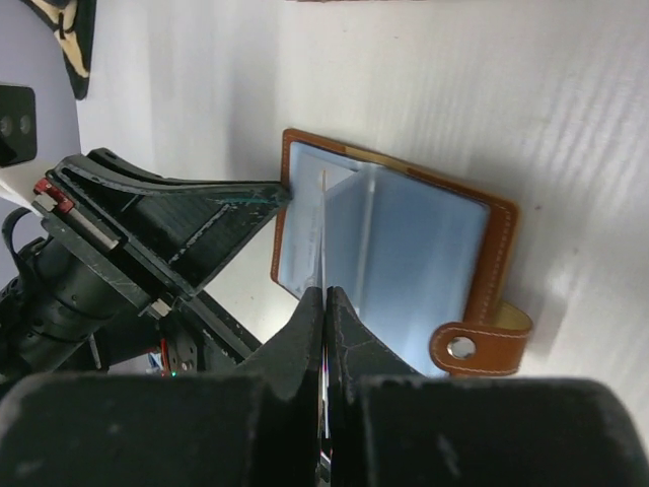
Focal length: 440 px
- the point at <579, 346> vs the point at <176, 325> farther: The point at <176, 325>
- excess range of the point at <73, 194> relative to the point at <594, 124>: 83 millimeters
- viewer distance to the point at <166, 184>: 264 millimeters
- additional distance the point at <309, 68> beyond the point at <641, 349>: 98 millimeters
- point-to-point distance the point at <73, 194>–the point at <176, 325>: 241 millimeters
